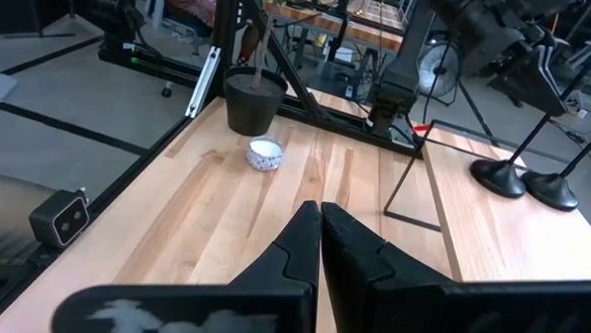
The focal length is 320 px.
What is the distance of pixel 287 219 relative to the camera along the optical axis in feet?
1.570

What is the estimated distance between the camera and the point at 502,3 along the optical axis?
35.0 centimetres

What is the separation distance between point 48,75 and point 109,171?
1.062m

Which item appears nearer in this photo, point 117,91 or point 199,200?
point 199,200

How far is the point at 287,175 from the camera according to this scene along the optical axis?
0.554 m

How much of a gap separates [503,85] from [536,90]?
0.104 ft

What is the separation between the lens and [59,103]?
74.46 inches

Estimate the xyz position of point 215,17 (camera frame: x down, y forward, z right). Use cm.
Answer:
(-28.6, 61.8, -15.4)

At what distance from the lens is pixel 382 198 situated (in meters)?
0.567

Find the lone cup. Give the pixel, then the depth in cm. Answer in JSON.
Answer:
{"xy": [264, 155], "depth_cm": 53.1}

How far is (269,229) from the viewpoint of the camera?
1.494ft

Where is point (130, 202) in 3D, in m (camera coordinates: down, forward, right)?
(0.049, 0.433, -0.222)

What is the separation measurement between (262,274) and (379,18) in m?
1.820

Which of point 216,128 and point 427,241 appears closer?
point 427,241

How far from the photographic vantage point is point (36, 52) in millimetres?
2270

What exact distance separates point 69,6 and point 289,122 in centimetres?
307.0

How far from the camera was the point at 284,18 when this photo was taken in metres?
1.544

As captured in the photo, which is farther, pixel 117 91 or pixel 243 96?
pixel 117 91
